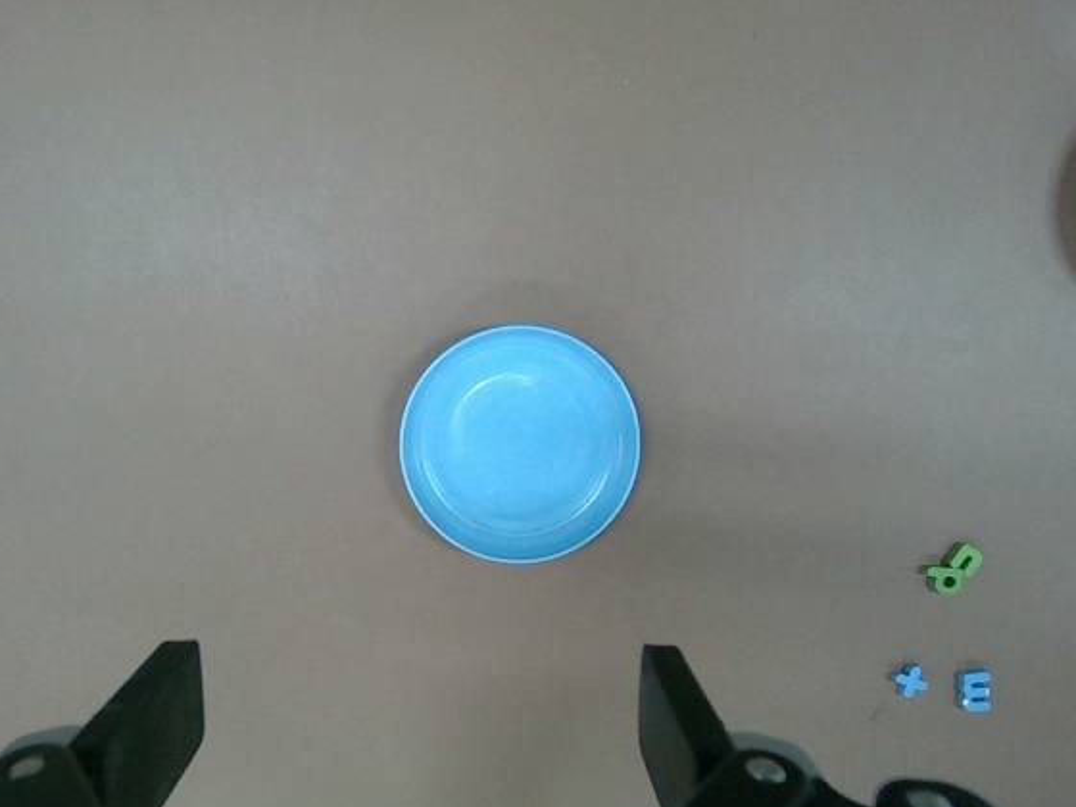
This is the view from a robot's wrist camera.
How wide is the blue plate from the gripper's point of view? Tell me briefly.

The breadth of the blue plate is about 0.200 m.

